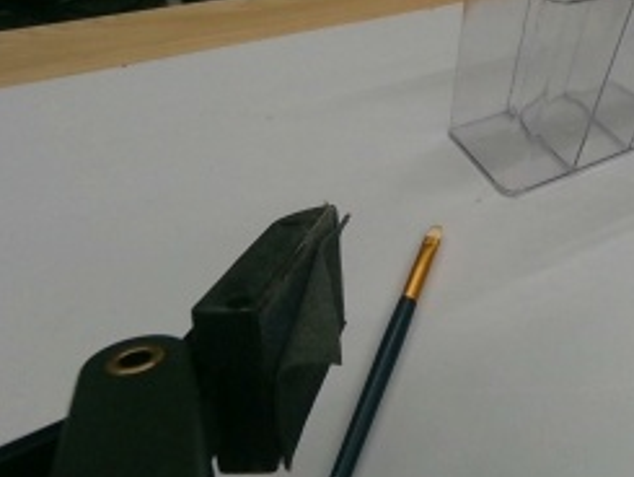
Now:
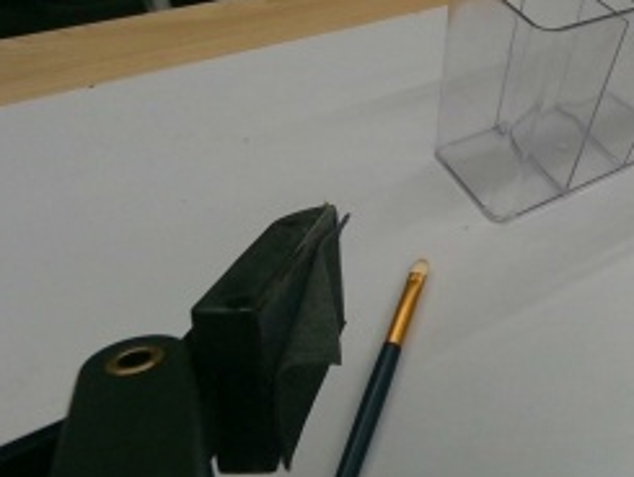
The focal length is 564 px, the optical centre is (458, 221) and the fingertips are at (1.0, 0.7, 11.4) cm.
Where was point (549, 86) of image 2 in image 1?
[558, 73]
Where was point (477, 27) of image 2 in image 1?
[492, 8]
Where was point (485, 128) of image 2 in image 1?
[496, 112]
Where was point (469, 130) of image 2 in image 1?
[481, 113]
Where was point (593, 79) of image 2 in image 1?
[598, 66]
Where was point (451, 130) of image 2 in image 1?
[464, 113]
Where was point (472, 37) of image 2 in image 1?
[486, 20]
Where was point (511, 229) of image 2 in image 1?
[521, 202]
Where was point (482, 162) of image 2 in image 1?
[494, 142]
